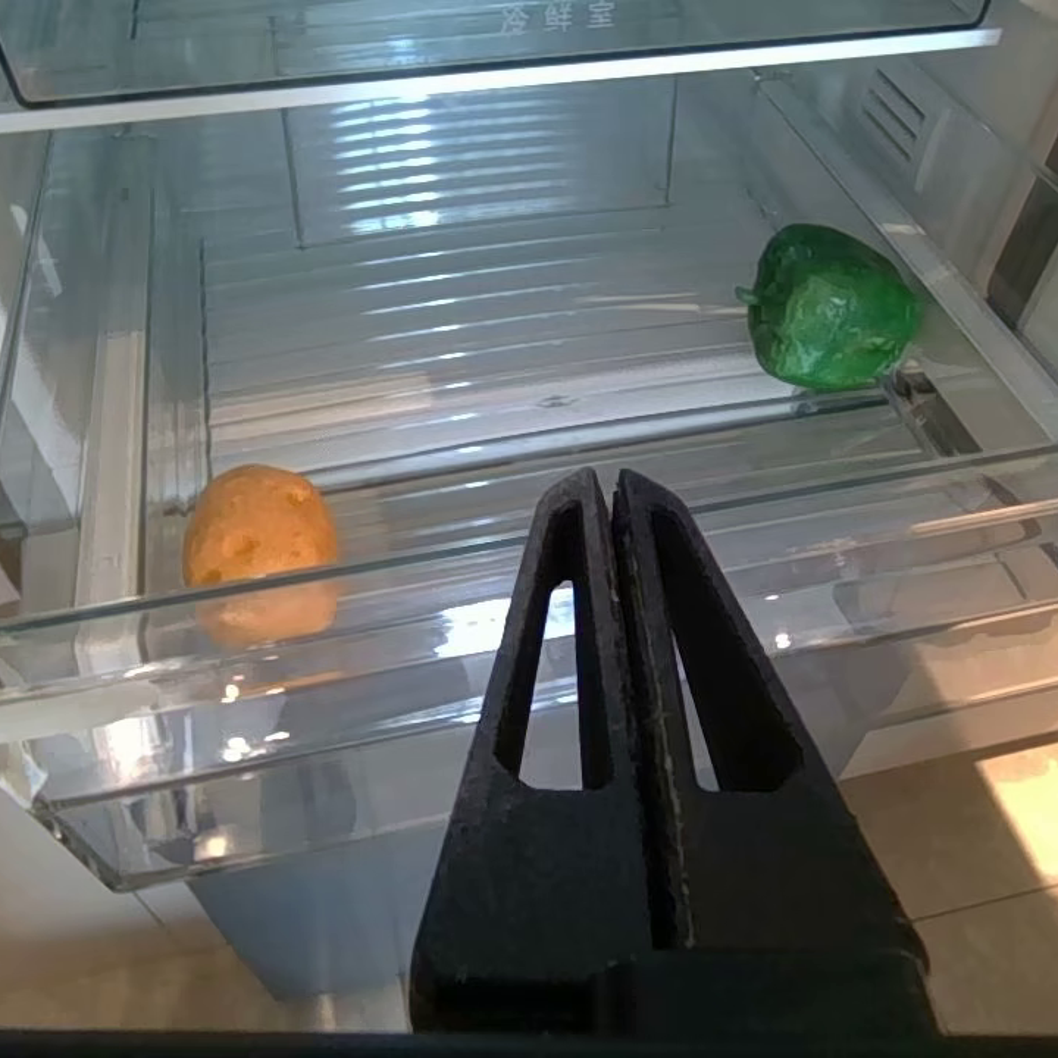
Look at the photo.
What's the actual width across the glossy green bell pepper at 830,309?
Around 8.7 centimeters, I'd say.
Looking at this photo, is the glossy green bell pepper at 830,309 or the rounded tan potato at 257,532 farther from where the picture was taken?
Looks like the glossy green bell pepper.
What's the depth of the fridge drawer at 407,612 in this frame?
Estimated at 26.5 centimeters.
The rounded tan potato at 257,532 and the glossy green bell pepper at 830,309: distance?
It's about 28.8 centimeters.
